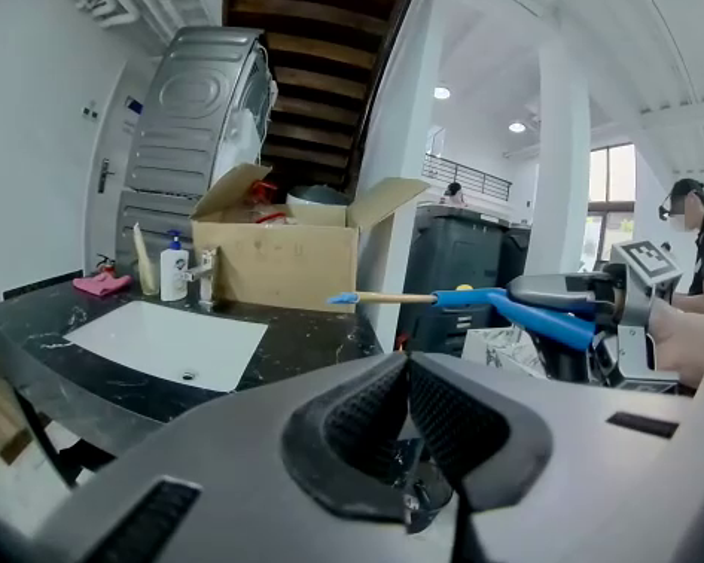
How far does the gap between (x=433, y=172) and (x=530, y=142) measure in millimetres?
3436

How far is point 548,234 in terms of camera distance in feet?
2.928

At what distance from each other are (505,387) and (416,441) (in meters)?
0.315

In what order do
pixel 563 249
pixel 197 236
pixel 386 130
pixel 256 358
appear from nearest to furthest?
pixel 256 358 → pixel 197 236 → pixel 563 249 → pixel 386 130

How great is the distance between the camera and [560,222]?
81.1 centimetres

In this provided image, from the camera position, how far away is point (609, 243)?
3.064 m

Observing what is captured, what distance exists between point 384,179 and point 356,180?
164.1 cm

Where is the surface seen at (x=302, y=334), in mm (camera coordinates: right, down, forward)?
(-126, 135, 587)

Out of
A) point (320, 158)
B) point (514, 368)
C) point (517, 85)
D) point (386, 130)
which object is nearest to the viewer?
point (514, 368)

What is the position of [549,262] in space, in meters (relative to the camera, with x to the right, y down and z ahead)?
(1.019, -0.063, 0.887)

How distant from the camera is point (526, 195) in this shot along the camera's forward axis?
5.443 meters

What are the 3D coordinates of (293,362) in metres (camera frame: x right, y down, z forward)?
(-0.120, 0.165, 0.462)

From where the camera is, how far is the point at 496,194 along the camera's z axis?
5556 millimetres

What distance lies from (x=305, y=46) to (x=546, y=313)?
210.4cm

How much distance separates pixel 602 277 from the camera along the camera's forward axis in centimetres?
13.7

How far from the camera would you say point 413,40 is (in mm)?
889

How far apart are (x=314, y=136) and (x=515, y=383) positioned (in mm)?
2422

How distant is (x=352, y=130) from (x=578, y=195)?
1.943 metres

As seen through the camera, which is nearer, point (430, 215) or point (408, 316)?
point (430, 215)

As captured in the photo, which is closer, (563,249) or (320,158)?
(563,249)

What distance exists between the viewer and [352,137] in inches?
77.18

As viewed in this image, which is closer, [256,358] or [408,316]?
[256,358]

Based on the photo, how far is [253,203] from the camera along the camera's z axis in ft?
3.322
